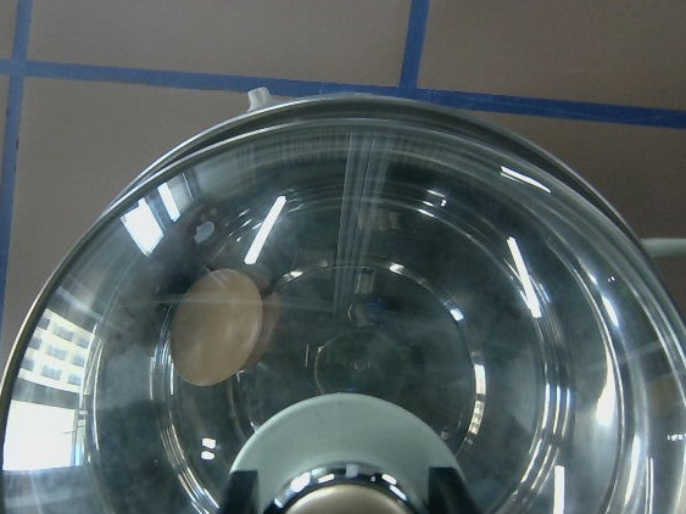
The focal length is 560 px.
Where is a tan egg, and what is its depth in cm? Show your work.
Position in the image: (218, 317)
Opposite edges: (197, 384), (235, 270)
Span in pixels = √((235 − 197)² + (384 − 270)²) = 120 px
Real span ≈ 5.6 cm
Depth = focal length × real span ÷ span in pixels = 560 × 5.6 ÷ 120 = 26.1 cm
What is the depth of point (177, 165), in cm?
19.3
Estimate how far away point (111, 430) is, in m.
0.234
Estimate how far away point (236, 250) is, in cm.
24.1
